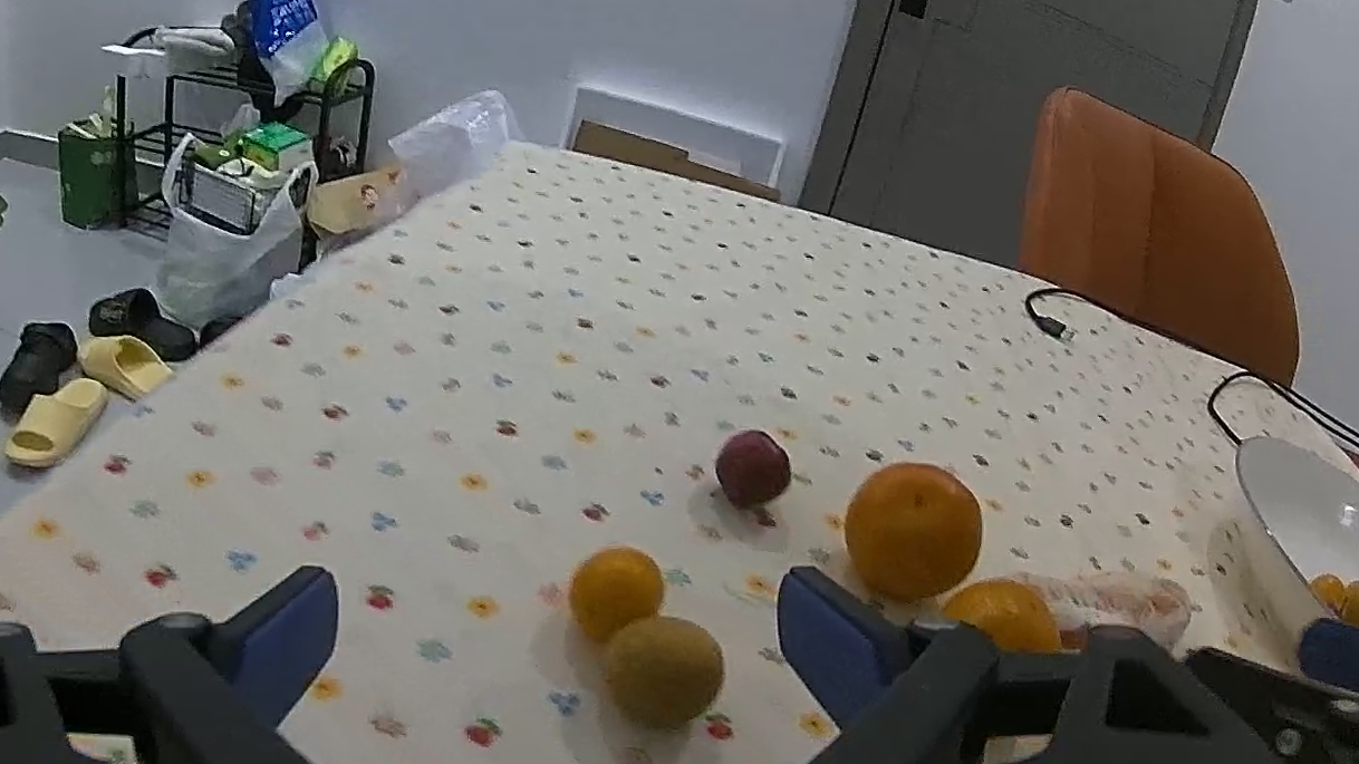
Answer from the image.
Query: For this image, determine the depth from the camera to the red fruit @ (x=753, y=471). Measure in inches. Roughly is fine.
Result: 10
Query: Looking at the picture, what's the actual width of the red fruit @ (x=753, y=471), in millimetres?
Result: 23
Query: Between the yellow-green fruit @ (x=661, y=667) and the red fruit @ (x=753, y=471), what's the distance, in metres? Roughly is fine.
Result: 0.09
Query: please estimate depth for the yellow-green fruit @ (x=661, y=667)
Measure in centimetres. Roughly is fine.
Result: 18
